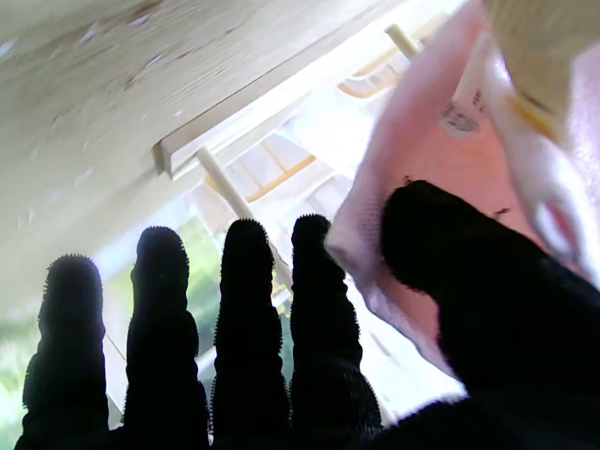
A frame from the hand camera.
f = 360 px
Which of the two, the spot at pixel (379, 330) or the spot at pixel (32, 143), is further from the camera?
the spot at pixel (379, 330)
Which of the two, the spot at pixel (25, 359) or the spot at pixel (37, 186), is further from the camera?
the spot at pixel (25, 359)
Which of the two, the spot at pixel (167, 165) or the spot at pixel (53, 109), is further from the camera?
the spot at pixel (167, 165)
